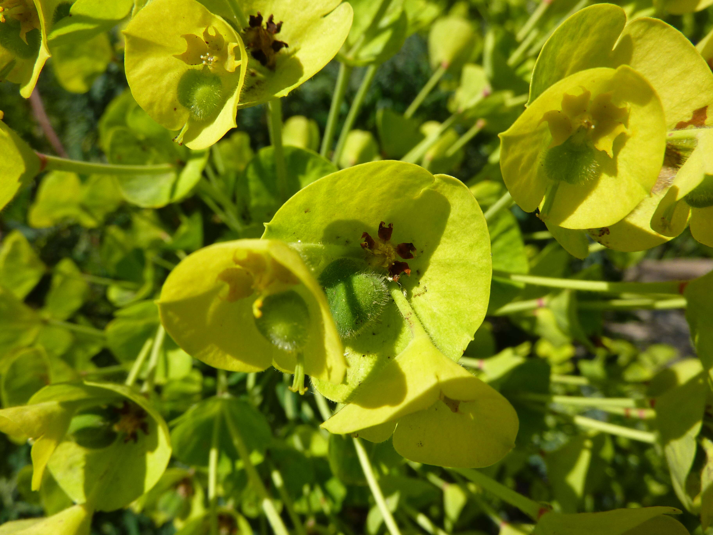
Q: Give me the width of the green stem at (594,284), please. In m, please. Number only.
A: 0.001
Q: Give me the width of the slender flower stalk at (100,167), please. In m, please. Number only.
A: 0.001
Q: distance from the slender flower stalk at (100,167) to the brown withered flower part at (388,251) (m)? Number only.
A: 0.031
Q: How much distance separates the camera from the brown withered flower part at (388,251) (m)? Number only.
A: 0.048
